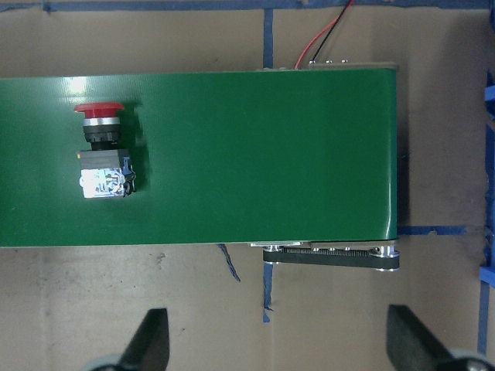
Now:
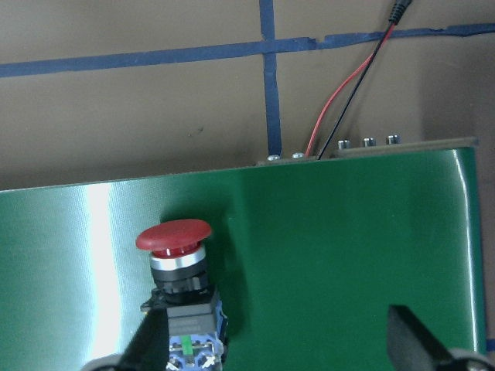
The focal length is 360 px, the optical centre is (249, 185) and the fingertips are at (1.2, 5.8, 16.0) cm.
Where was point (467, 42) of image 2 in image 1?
[406, 11]
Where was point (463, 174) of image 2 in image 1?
[386, 88]
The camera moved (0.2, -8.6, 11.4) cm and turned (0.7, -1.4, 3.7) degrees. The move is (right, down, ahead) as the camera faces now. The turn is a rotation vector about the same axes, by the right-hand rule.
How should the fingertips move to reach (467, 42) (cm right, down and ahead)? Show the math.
In image 1: (406, 11)
Lens distortion: small
Corrected for the turn = (406, 11) rotated by (-0.7, 1.4, -3.7) degrees = (404, 5)
Shift in x = 404 - 467 = -63 px
Pixels from centre = 404 - 249 = 155 px
Depth = (focal length * move right - pixels from centre * move ahead) / shift = (360 * 0.2 - 155 * 11.4) / (-63) = (72 - 1767) / (-63) = -1695 / (-63) = 26.9 cm
Right of the camera ~ 16.4 cm
Down from the camera ~ -10.8 cm
Offset = (right, down, depth) - fingertips = (16.4, -10.8, 26.9) - (1.2, 5.8, 16.0) = (15.2, -16.6, 10.9) cm
Is that point where the fingertips would close? no
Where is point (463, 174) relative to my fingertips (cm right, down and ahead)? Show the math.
In image 1: (386, 88)
Lens distortion: small
Corrected for the turn = (386, 88) rotated by (-0.7, 1.4, -3.7) degrees = (389, 83)
Shift in y = 83 - 174 = -91 px
Pixels from centre = 83 - 185 = -102 px
Depth = (focal length * move down - pixels from centre * move ahead) / shift = (360 * (-8.6) - (-102) * 11.4) / (-91) = (-3096 - (-1162.8)) / (-91) = -1933.2 / (-91) = 21.2 cm
Right of the camera = (x - centre x) * depth / focal length = (463 - 249) * 21.2 / 360 = 12.6 cm
Down from the camera = (y - centre y) * depth / focal length = (174 - 185) * 21.2 / 360 = -0.6 cm
Offset = (right, down, depth) - fingertips = (12.6, -0.6, 21.2) - (1.2, 5.8, 16.0) = (11.4, -6.4, 5.2) cm
Is that point where the fingertips would close? no
